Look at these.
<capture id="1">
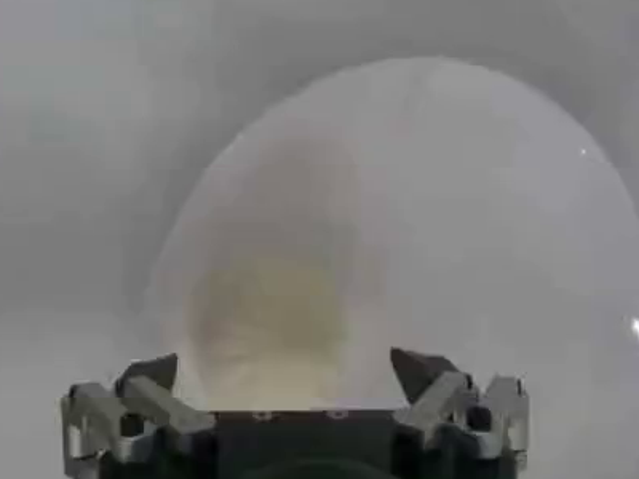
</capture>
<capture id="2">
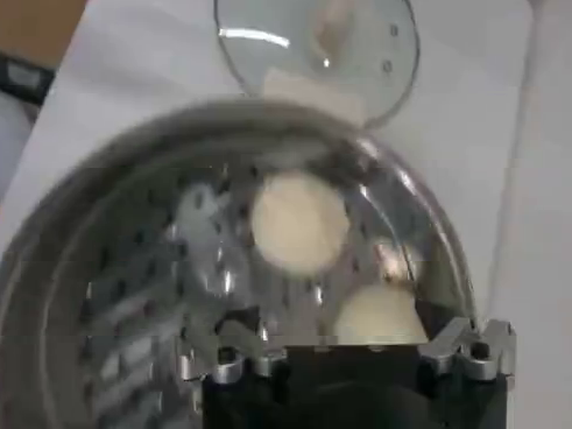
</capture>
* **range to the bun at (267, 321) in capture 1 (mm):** 271
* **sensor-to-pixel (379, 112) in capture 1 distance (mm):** 279
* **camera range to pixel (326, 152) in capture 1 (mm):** 273
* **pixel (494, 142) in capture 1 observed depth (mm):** 307
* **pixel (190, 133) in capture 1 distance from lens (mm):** 261
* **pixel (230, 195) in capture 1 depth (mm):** 255
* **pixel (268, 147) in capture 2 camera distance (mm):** 314
